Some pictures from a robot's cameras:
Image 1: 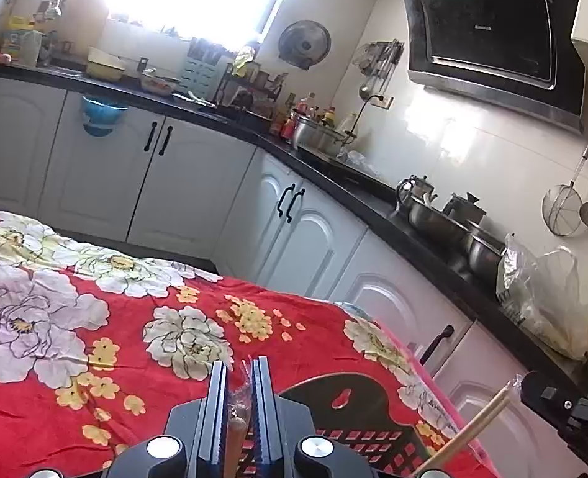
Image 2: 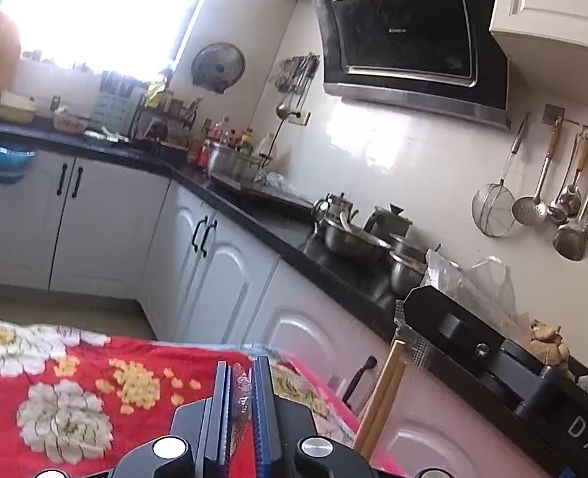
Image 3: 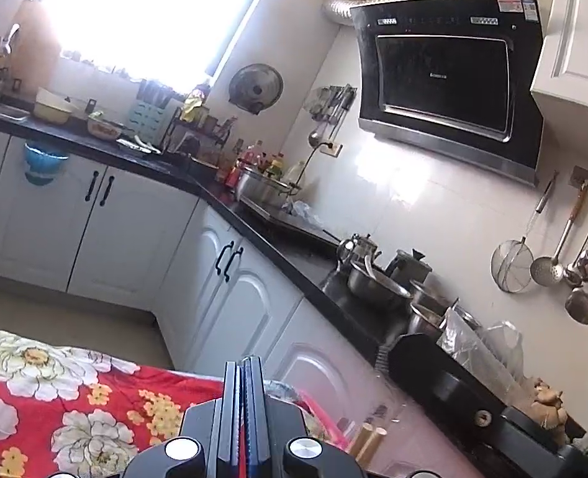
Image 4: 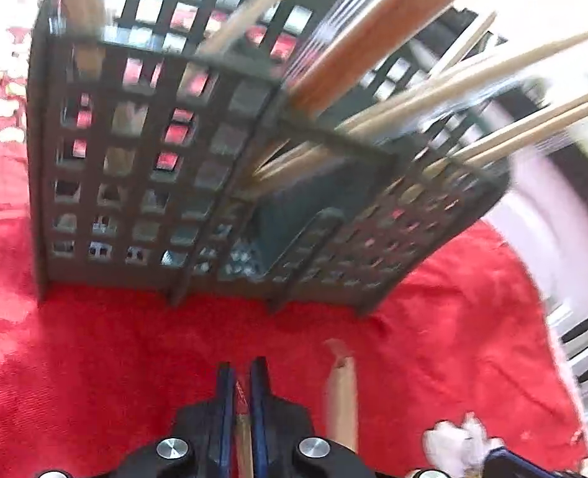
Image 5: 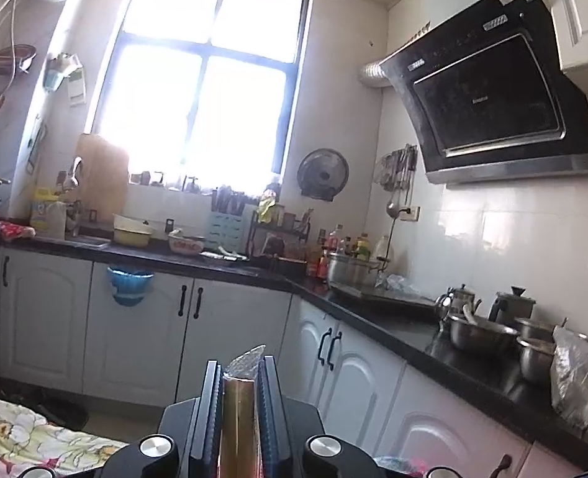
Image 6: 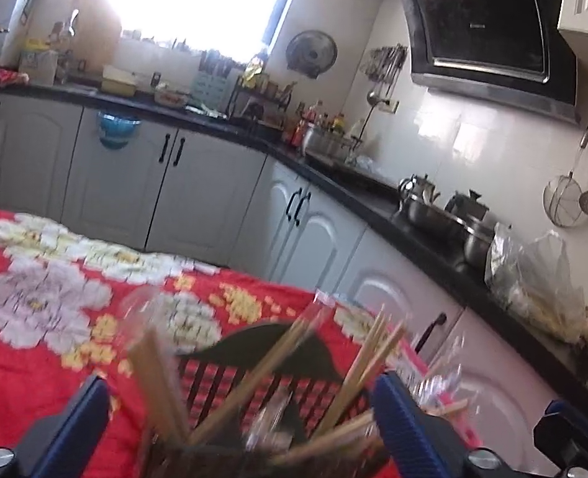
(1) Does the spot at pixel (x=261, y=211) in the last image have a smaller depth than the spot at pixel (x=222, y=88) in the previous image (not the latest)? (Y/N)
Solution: Y.
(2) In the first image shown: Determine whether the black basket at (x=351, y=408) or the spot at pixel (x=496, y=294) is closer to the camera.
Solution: The black basket at (x=351, y=408).
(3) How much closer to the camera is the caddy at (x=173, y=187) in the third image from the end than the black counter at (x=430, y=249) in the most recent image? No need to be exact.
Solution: 667 mm.
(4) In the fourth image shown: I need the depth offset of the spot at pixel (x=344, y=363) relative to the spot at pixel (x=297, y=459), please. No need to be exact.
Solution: 108 mm.
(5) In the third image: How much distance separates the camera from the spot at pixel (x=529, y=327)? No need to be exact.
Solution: 961 mm.
